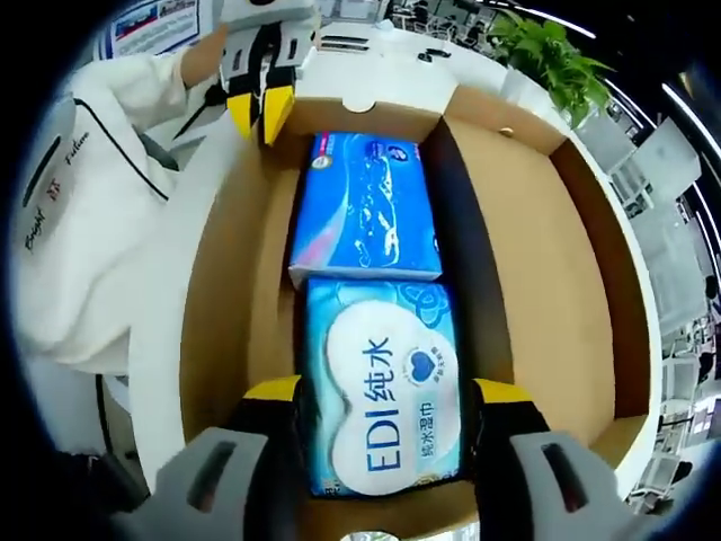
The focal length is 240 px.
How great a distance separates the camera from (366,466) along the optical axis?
3.59 inches

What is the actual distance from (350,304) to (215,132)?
329 mm

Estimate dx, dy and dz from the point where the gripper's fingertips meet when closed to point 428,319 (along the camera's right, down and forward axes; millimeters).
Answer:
(17, -30, 6)

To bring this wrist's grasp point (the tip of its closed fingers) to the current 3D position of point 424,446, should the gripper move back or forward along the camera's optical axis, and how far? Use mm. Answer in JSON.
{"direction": "back", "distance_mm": 27}

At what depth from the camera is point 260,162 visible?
16.1 cm

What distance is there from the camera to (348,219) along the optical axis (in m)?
0.150

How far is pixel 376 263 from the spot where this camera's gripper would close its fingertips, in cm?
6.5

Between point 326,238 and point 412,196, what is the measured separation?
0.073m

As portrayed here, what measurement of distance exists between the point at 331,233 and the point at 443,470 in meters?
0.160

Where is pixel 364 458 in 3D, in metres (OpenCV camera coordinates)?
(-0.008, 0.092, 0.093)

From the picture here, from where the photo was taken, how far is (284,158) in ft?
0.681

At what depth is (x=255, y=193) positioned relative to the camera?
0.163 metres

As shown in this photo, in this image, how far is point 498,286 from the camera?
117mm

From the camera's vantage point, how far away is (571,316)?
4.79 inches

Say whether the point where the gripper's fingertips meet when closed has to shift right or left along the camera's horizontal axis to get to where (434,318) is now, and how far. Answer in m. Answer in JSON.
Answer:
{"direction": "right", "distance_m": 0.021}

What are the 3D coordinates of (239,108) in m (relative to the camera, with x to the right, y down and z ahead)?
(-0.103, -0.122, 0.119)

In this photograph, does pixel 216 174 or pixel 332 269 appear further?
pixel 216 174

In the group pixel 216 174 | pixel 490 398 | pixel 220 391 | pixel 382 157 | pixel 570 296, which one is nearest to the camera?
pixel 490 398

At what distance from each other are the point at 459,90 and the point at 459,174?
0.288ft

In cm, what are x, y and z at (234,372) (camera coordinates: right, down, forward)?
(-9.7, 6.5, 12.8)

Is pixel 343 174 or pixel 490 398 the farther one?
pixel 343 174

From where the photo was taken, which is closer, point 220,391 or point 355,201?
point 220,391

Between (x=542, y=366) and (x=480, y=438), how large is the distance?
0.066 metres

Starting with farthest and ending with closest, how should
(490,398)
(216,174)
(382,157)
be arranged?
(216,174)
(382,157)
(490,398)

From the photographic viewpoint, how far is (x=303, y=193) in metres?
0.154

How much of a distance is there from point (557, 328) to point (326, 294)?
5.63 inches

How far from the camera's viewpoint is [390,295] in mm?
138
